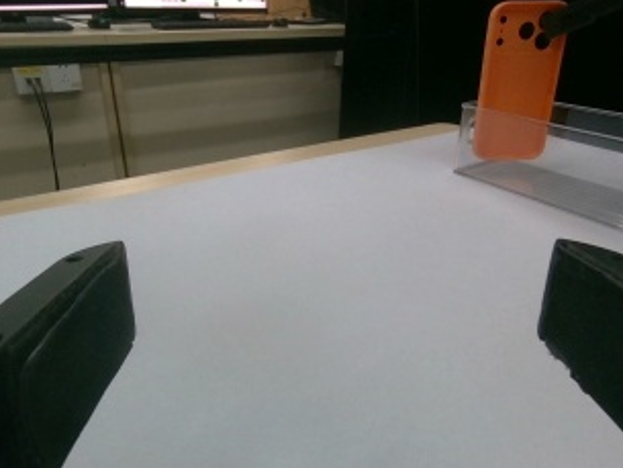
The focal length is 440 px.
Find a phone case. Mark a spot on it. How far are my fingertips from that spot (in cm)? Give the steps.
Where the fingertips would meet: pixel (331, 256), depth ≈ 11.2 cm
Phone case: pixel (523, 54), depth ≈ 43.1 cm
Ahead = object depth - fingertip depth = 43.1 - 11.2 = 31.9 cm
Right of the fingertips ≈ 22.0 cm
Down from the fingertips ≈ -18.0 cm
Total distance = sqrt(ahead^2 + right^2 + down^2) = sqrt(31.9^2 + 22.0^2 + (-18.0)^2) = 42.7 cm
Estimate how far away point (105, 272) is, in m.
0.083
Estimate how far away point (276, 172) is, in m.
0.460
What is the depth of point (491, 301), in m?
0.272
